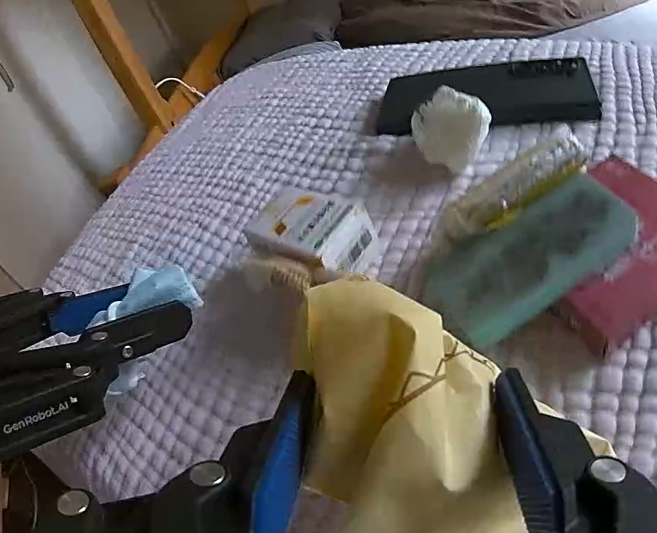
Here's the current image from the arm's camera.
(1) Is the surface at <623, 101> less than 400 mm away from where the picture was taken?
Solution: Yes.
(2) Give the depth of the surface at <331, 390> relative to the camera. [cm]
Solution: 11.3 cm.
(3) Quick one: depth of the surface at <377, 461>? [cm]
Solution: 10.1 cm.
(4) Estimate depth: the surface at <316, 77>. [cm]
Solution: 46.3 cm.
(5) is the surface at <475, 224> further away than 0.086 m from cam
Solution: Yes.
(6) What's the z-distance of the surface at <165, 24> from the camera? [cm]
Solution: 228.3 cm.
